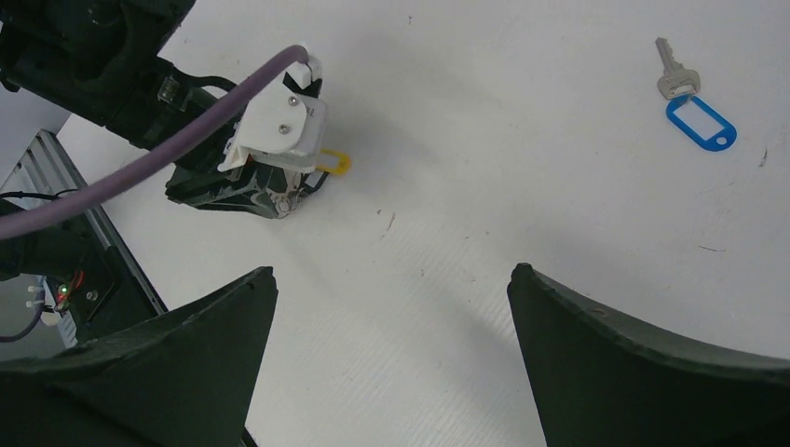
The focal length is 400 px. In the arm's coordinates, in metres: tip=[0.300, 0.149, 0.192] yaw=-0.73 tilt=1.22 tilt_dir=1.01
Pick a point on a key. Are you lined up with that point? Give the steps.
Key: pixel (678, 83)
Going straight down, the gripper lands at: (492, 313)
Offset right in the picture ≈ 0.148 m
Offset up in the picture ≈ 0.158 m
Picture right, in the arm's axes = (cos(yaw), sin(yaw)) = (cos(-0.73), sin(-0.73)) = (0.745, -0.667)
Picture up, in the arm's axes = (-sin(yaw), cos(yaw)) = (0.667, 0.745)
Move = offset right × picture right + offset up × picture up = 0.148 × (0.745, -0.667) + 0.158 × (0.667, 0.745) = (0.216, 0.019) m
New position = tip + move = (0.300, 0.149) + (0.216, 0.019) = (0.516, 0.168) m
Length of the move = √(0.216² + 0.019²) = 0.217 m
Lined up (within 0.02 m)? 0.217 ≥ 0.02, so no
